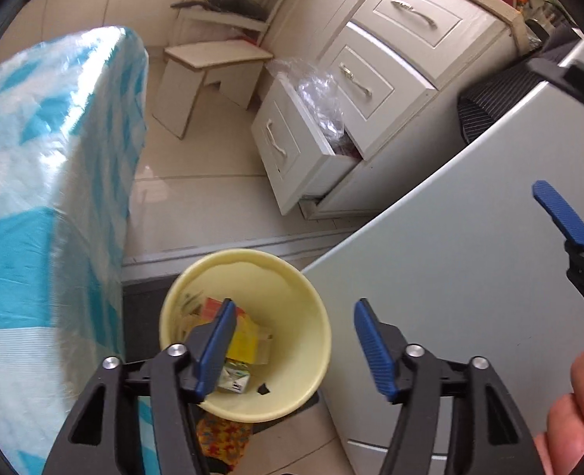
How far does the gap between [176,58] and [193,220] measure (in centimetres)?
45.6

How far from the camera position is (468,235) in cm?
18.4

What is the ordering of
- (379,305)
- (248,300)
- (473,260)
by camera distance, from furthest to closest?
(248,300) → (379,305) → (473,260)

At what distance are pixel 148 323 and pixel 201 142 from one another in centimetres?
55.8

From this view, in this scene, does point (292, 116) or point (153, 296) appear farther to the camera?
point (292, 116)

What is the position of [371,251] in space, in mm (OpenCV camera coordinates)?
(99, 18, 288)

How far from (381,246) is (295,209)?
487 mm

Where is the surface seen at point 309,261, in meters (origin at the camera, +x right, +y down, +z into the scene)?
(0.050, 0.069, 0.681)

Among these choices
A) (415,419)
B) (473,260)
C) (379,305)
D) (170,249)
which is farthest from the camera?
(170,249)

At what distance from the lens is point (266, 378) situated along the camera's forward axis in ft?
1.063

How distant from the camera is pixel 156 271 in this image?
1.526 feet

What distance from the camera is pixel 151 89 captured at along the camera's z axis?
0.686 m

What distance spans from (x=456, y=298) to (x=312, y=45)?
2.213 feet

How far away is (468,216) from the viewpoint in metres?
0.181

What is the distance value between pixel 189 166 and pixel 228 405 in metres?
0.607

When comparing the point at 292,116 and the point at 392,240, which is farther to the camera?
the point at 292,116

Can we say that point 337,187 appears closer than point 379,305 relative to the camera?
No

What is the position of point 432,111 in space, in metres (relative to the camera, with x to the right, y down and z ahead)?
(0.259, -0.236, 0.344)

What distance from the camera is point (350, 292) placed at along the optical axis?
1.078 ft

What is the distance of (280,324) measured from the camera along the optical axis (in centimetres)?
34.7

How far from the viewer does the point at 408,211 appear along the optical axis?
237 millimetres

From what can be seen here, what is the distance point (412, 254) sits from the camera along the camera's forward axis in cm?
24.2

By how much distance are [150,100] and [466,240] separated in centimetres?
98.2
